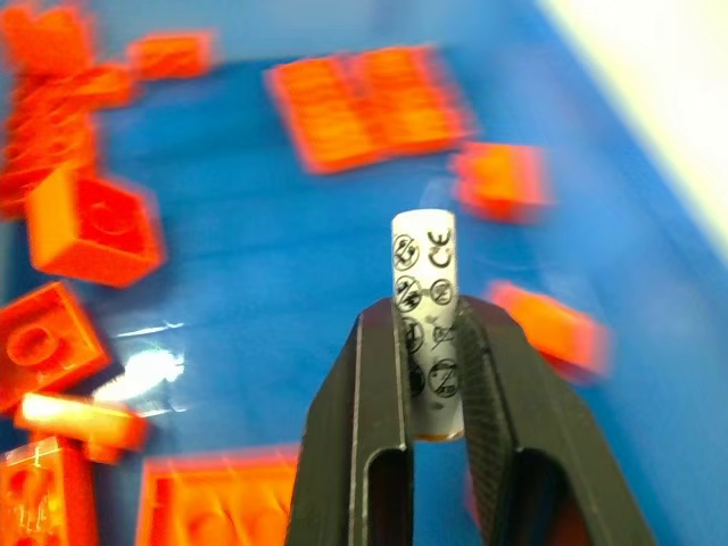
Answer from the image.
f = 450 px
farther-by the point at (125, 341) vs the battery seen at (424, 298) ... 6 cm
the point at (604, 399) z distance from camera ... 15 cm
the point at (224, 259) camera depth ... 18 cm
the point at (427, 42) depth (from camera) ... 24 cm
